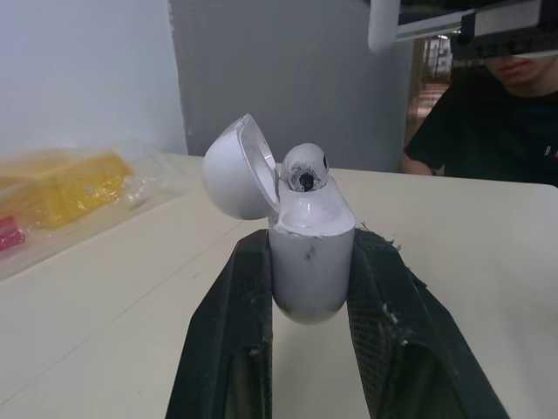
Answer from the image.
**Question:** Point x=453, y=106 is further than point x=26, y=240 by how much? Answer in millimetres.
**Answer:** 454 mm

**Question:** Let me know the depth of the black shirt at x=488, y=131. Answer in millimetres.
**Answer:** 838 mm

**Question:** Any idea how far the black shirt at x=488, y=131 is from point x=299, y=304? Answer in millimetres.
**Answer:** 939 mm

**Question:** How far does the camera sit from point x=299, y=304? Answer in millimetres.
**Answer:** 80 mm

**Question:** how far point x=453, y=106 from point x=523, y=136
Answer in millimetres.
**Answer:** 175 mm

**Question:** Work out how far point x=177, y=140 is from the camera's viewpoint. Answer in millimetres.
**Answer:** 842 mm

**Question:** what is distance of point x=523, y=136 to the camera
Answer in millimetres.
**Answer:** 811 mm

**Question:** I'd like to know the distance between point x=26, y=240 and point x=177, y=140. Answer in millimetres.
**Answer:** 481 mm

